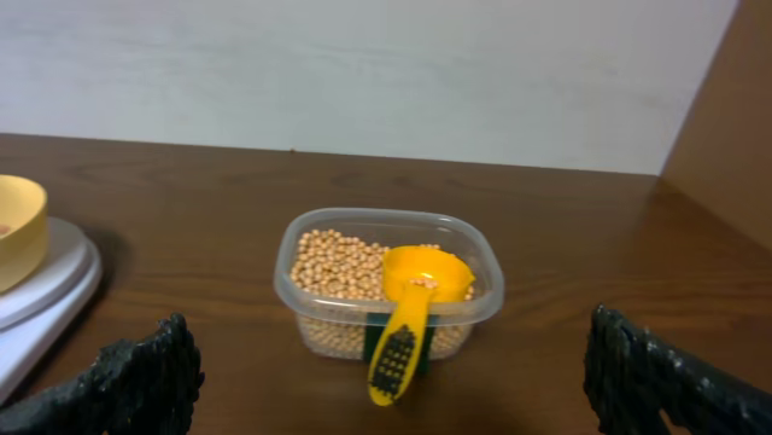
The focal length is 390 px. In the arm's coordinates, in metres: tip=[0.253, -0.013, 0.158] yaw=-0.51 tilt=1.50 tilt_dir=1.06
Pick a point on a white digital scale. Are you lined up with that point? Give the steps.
White digital scale: at (41, 303)
Where the gripper would land if it went straight down: below the picture
Error right in the picture ≈ -0.226 m
Error up in the picture ≈ 0.135 m
Picture right, in the arm's axes = (cos(yaw), sin(yaw)) = (cos(-0.51), sin(-0.51)) = (0.873, -0.488)
Picture up, in the arm's axes = (-sin(yaw), cos(yaw)) = (0.488, 0.873)
Move = error right × picture right + error up × picture up = -0.226 × (0.873, -0.488) + 0.135 × (0.488, 0.873) = (-0.131, 0.228) m
Target = tip + move = (0.253, -0.013) + (-0.131, 0.228) = (0.122, 0.215) m
Length of the move = √((-0.131)² + 0.228²) = 0.263 m
Lined up (within 0.02 m)? 0.263 ≥ 0.02, so no
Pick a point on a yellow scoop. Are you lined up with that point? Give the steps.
Yellow scoop: at (427, 277)
Where the gripper would land if it went straight down: below the picture
Error right in the picture ≈ 0.044 m
Error up in the picture ≈ 0.180 m
Picture right, in the arm's axes = (cos(yaw), sin(yaw)) = (cos(-0.51), sin(-0.51)) = (0.873, -0.488)
Picture up, in the arm's axes = (-sin(yaw), cos(yaw)) = (0.488, 0.873)
Move = error right × picture right + error up × picture up = 0.044 × (0.873, -0.488) + 0.180 × (0.488, 0.873) = (0.126, 0.136) m
Target = tip + move = (0.253, -0.013) + (0.126, 0.136) = (0.379, 0.123) m
Length of the move = √(0.126² + 0.136²) = 0.185 m
Lined up (within 0.02 m)? 0.185 ≥ 0.02, so no
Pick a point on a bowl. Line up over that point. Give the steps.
Bowl: at (22, 193)
Where the gripper would land if it went straight down: below the picture
Error right in the picture ≈ -0.272 m
Error up in the picture ≈ 0.200 m
Picture right, in the arm's axes = (cos(yaw), sin(yaw)) = (cos(-0.51), sin(-0.51)) = (0.873, -0.488)
Picture up, in the arm's axes = (-sin(yaw), cos(yaw)) = (0.488, 0.873)
Move = error right × picture right + error up × picture up = -0.272 × (0.873, -0.488) + 0.200 × (0.488, 0.873) = (-0.140, 0.307) m
Target = tip + move = (0.253, -0.013) + (-0.140, 0.307) = (0.113, 0.294) m
Length of the move = √((-0.140)² + 0.307²) = 0.337 m
Lined up already (within 0.02 m)? 0.337 ≥ 0.02, so no
